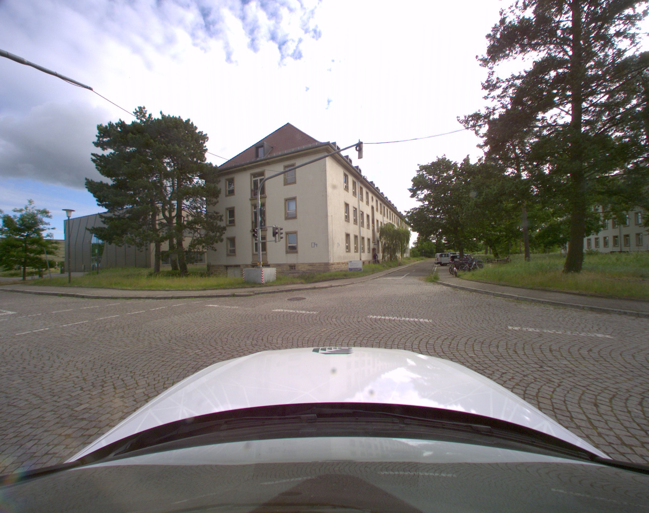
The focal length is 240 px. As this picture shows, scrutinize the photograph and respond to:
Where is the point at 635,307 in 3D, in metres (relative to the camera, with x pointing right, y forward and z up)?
(8.11, 6.44, -1.39)

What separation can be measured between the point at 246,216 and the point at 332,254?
11.2 meters

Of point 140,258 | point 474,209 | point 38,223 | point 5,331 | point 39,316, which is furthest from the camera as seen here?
point 140,258

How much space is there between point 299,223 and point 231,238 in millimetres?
9357

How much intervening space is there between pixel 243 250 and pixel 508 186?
2448 centimetres

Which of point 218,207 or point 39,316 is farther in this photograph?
point 218,207

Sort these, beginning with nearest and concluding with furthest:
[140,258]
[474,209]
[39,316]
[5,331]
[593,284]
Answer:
[5,331]
[39,316]
[593,284]
[474,209]
[140,258]

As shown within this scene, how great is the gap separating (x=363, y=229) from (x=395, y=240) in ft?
28.2

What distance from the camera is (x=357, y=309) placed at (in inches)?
282

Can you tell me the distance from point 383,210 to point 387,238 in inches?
318

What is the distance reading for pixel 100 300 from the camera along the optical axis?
1163 centimetres

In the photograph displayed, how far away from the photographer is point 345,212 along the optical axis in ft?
94.2

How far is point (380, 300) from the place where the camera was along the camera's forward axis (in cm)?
855

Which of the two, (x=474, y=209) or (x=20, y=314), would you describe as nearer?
(x=20, y=314)

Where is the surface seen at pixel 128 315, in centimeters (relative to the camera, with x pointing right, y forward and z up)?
(-621, 751, -184)

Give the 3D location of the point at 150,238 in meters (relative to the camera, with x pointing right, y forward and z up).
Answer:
(-14.78, 20.14, 1.33)

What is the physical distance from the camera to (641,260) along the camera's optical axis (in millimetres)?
16692

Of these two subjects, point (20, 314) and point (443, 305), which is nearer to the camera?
point (443, 305)

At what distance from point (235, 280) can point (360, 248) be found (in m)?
20.1

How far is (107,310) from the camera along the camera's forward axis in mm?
8533

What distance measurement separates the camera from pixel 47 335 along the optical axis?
5478 mm

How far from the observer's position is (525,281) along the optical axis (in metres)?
11.1

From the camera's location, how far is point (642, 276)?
11.1 meters
